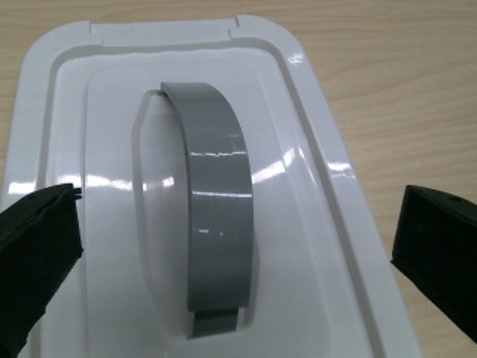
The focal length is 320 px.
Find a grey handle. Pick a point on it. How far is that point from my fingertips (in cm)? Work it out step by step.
Where the fingertips would meet: pixel (234, 200), depth ≈ 11.4 cm
Grey handle: pixel (219, 202), depth ≈ 11.7 cm
Forward = object depth − fingertip depth = 11.7 − 11.4 = 0.3 cm
Right of the fingertips ≈ -0.5 cm
Down from the fingertips ≈ 0.1 cm
Distance = √(forward² + right² + down²) = √(0.3² + (-0.5)² + 0.1²) = 0.6 cm
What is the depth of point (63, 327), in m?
0.130
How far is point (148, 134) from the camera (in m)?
0.175
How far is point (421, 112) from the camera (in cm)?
20.3
